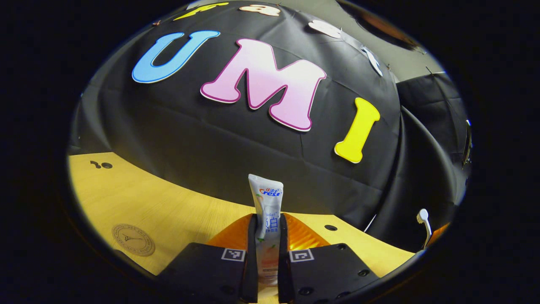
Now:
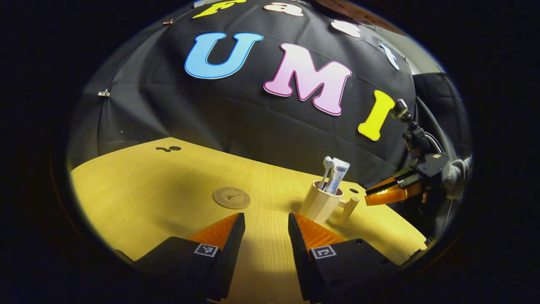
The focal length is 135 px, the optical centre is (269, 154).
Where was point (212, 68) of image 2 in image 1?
[153, 70]
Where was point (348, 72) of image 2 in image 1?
[322, 74]
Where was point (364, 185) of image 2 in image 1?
[344, 217]
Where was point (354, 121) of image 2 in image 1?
[329, 140]
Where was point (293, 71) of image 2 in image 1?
[245, 70]
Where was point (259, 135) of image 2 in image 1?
[194, 158]
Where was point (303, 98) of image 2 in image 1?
[254, 105]
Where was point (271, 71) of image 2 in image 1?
[216, 69]
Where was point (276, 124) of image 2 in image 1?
[215, 144]
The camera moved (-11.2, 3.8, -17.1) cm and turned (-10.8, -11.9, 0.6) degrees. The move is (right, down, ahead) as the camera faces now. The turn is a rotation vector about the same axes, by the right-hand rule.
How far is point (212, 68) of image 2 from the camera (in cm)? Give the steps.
Same point in image 1: (153, 70)
Lens distortion: too large to triangulate
Estimated depth: about 41.5 cm
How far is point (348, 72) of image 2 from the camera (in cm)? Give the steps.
Same point in image 1: (322, 74)
Lens distortion: too large to triangulate
Estimated depth: about 44.9 cm
